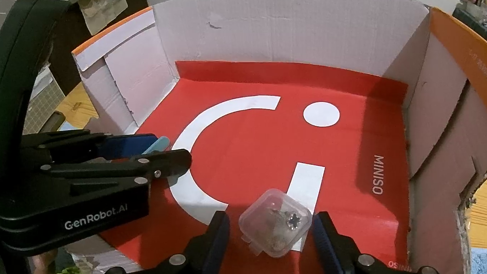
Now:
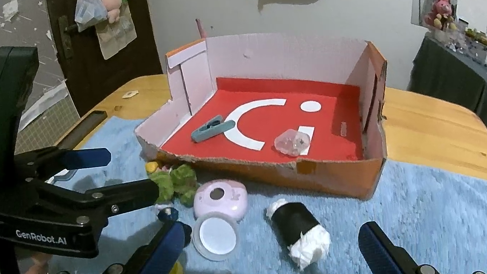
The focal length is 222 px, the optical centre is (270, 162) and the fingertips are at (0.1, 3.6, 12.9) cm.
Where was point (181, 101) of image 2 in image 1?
[115, 112]
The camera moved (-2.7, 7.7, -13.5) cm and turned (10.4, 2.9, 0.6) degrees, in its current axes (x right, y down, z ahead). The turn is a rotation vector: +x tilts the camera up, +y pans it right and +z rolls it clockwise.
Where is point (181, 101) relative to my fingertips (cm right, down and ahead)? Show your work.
Same point in image 1: (115, 112)
Lens distortion: too large to triangulate
Depth by eye ≈ 31.0 cm
Right of the camera ≈ -13.5 cm
Down from the camera ≈ -9.3 cm
From the fingertips = (right, down, depth) - fingertips = (-13.5, -9.3, 31.0) - (0.1, 3.6, 12.9) = (-13.6, -12.9, 18.1) cm
Is that point where the fingertips would close? no
